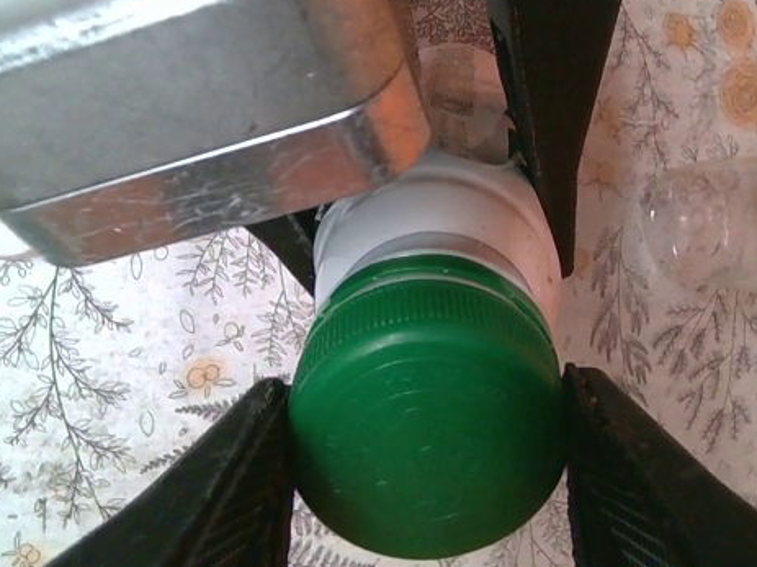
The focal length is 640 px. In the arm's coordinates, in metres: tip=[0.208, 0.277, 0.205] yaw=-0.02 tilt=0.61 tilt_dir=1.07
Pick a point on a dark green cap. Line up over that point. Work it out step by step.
Dark green cap: pixel (429, 430)
Where the gripper would land: (424, 403)
Gap right in the picture ≈ -0.004 m
Gap up in the picture ≈ 0.000 m
Picture right, in the arm's axes = (cos(yaw), sin(yaw)) = (cos(-0.02), sin(-0.02)) = (1.000, -0.020)
Picture up, in the arm's axes = (-sin(yaw), cos(yaw)) = (0.020, 1.000)
Move = gap right × picture right + gap up × picture up = -0.004 × (1.000, -0.020) + 0.000 × (0.020, 1.000) = (-0.004, 0.000) m
Target = tip + move = (0.208, 0.277) + (-0.004, 0.000) = (0.204, 0.277) m
Length of the move = √((-0.004)² + 0.000²) = 0.004 m
Lined up to begin with (within 0.02 m)? 0.004 < 0.02, so yes
